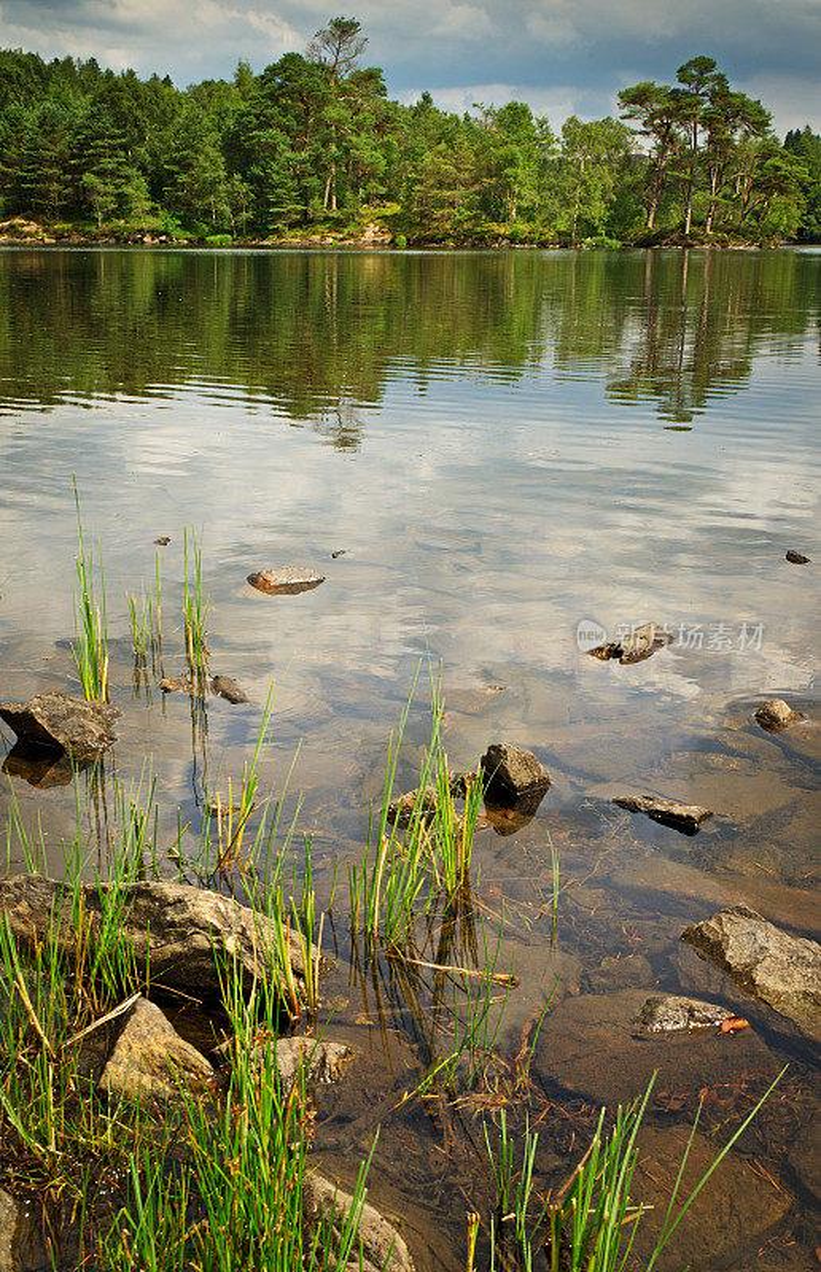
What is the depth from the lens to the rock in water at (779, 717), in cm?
609.8
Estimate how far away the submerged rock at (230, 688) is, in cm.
643.8
